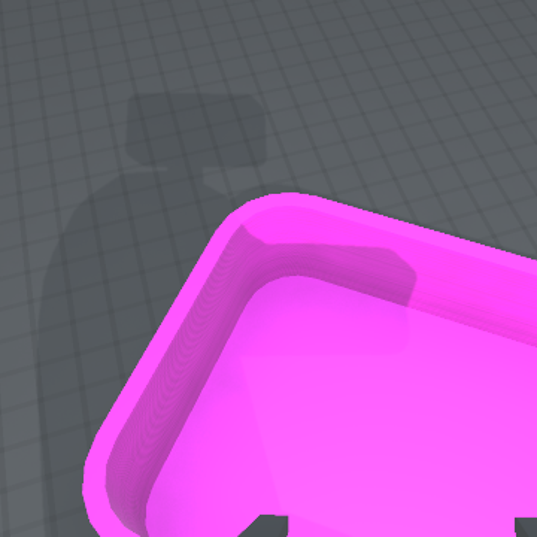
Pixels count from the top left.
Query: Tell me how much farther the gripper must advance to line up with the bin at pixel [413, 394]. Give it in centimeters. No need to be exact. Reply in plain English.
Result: About 19 centimeters.
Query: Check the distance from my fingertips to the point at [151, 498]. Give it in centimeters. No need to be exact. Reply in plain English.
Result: 19 centimeters.
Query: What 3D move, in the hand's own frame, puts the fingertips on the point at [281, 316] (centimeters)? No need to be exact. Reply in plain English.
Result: It's 6 centimeters to the left, 4 centimeters up and 20 centimeters forward.
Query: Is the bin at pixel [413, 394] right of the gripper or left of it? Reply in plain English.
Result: For the bin at pixel [413, 394], it's right.
